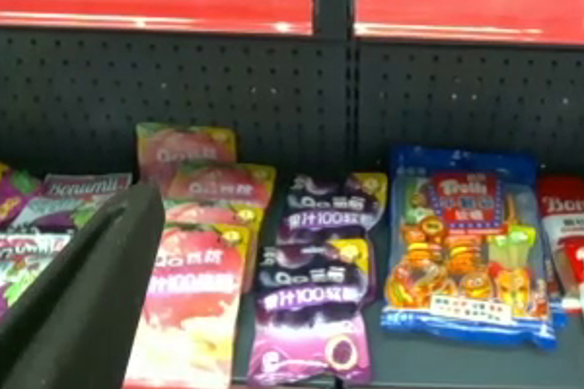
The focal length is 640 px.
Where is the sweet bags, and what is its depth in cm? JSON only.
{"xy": [472, 253], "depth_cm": 61.7}
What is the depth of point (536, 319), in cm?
57.8
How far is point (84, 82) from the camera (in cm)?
68.6
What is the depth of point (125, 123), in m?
0.72
